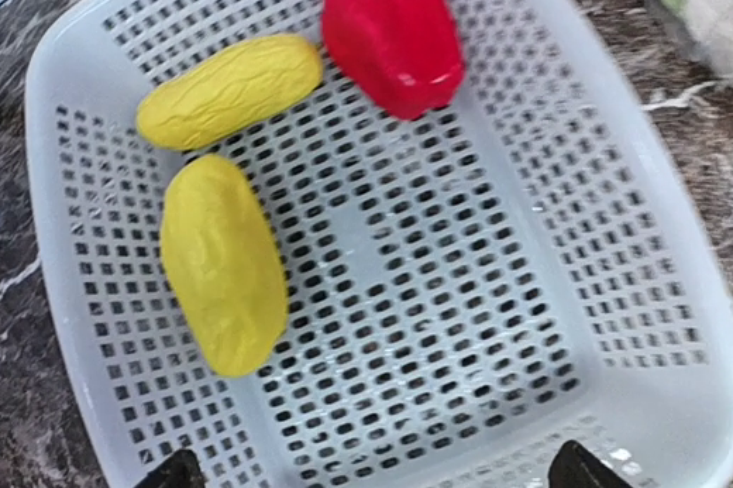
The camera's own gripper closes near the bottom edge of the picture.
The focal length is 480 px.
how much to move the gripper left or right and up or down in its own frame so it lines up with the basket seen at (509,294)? You'd move 76mm right and 56mm down.
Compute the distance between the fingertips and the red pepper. 206mm, roughly.
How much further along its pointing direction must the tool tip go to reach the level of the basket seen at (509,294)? 158mm in the pointing direction.
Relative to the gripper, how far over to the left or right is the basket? Looks like 76mm right.
